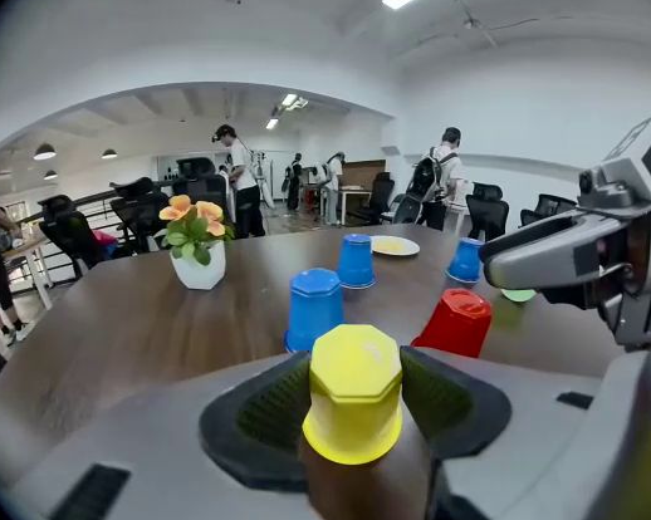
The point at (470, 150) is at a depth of 5.7 feet.
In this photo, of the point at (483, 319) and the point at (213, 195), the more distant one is the point at (213, 195).
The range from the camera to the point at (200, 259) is 0.8 feet.
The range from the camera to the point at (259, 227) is 7.7 feet.
